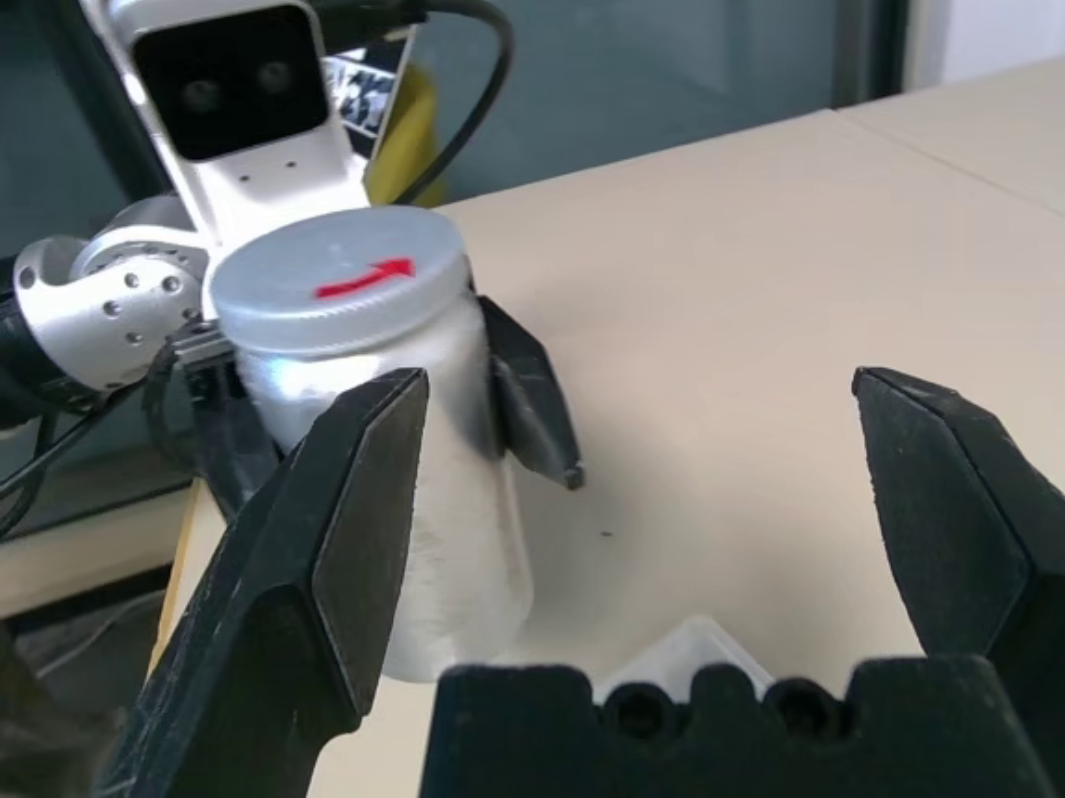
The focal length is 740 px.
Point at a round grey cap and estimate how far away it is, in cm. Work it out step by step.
Location: (336, 283)
Endpoints: (217, 313), (462, 252)
Size in pixels = √((462 - 217)² + (313 - 252)²) = 252 px
True size ≈ 4.9 cm
Distance from the camera = focal length · true size / size in pixels = 740 · 4.9 / 252 = 14.4 cm
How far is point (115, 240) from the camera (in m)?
0.241
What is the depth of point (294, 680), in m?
0.077
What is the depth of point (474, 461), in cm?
16.3
